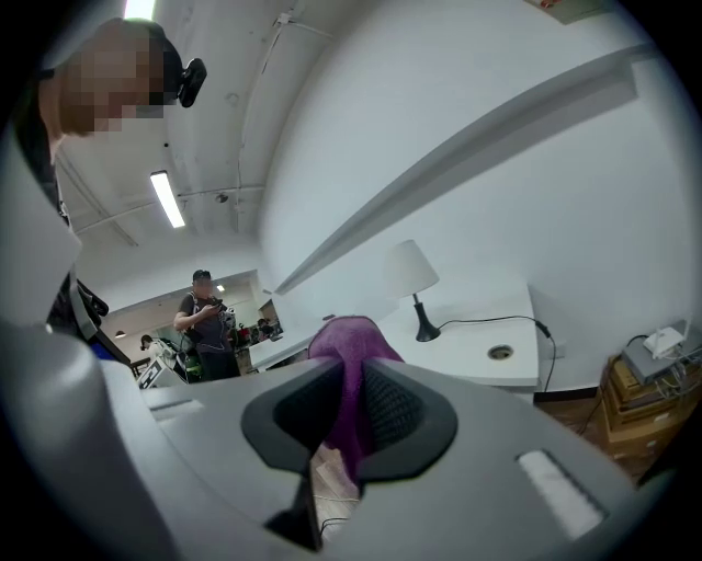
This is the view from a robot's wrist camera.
Camera distance of point (353, 146)? Roughly is fine.
0.9 m.
How far off is point (352, 311) from whoever took this picture? Roughly is fine.
1.6 m.
Tell me how far into the scene point (393, 302) sits, measured from the camera. Roughly is fine.
1.2 m.
How far apart, point to point, are point (393, 302) and point (309, 205)? Roughly is fine.
1.1 m.
distance point (420, 386) and point (353, 146)
Roughly is fine.
1.2 m.
Report the point-to-point distance between point (352, 311) and point (258, 157). Roughly is fine.
2.4 m.
So how far away from us is point (309, 205) in this picture? Roughly is fine.
1.5 m.
